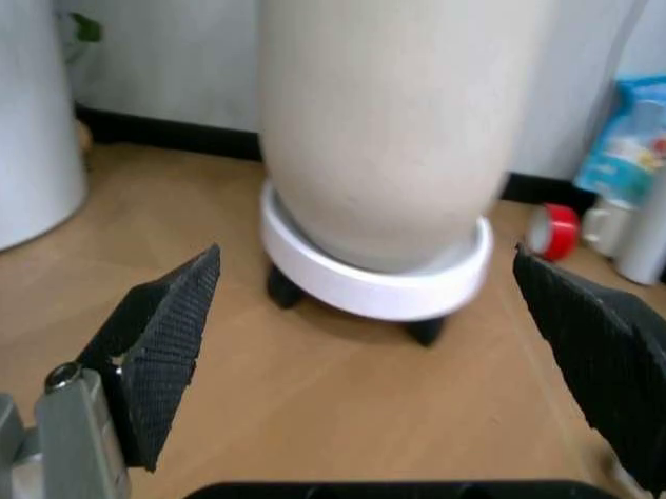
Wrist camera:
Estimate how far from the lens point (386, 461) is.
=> 15.5 inches.
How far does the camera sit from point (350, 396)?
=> 17.8 inches.
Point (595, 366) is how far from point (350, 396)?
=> 15.3 inches.
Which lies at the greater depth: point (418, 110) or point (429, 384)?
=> Point (429, 384).
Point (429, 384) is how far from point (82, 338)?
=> 19.4 inches.
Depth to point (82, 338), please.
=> 18.6 inches.
